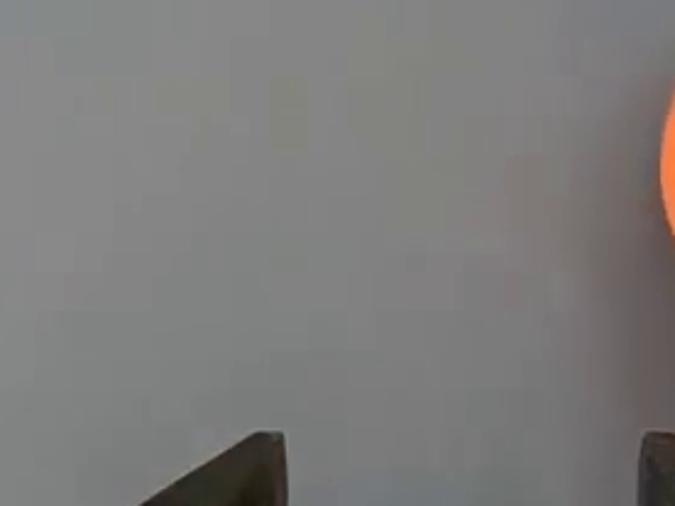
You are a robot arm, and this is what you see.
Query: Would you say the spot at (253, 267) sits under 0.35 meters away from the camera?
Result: Yes.
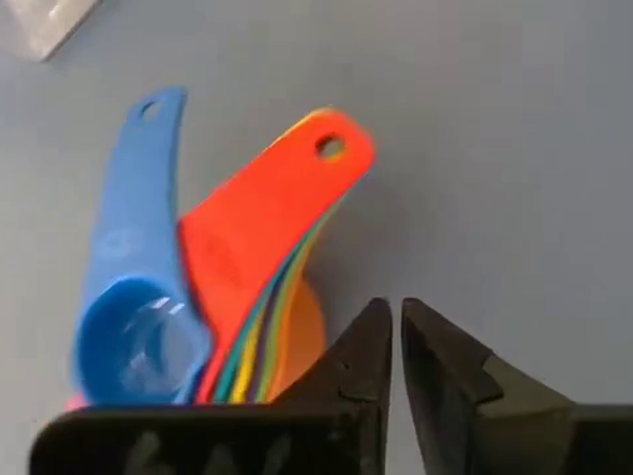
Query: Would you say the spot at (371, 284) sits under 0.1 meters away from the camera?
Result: No.
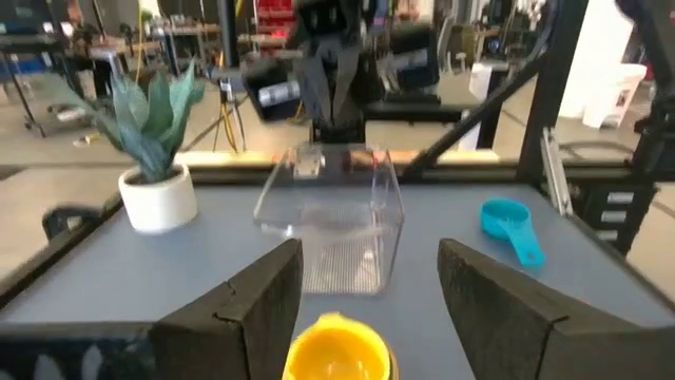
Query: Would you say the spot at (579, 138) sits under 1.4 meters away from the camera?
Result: No.
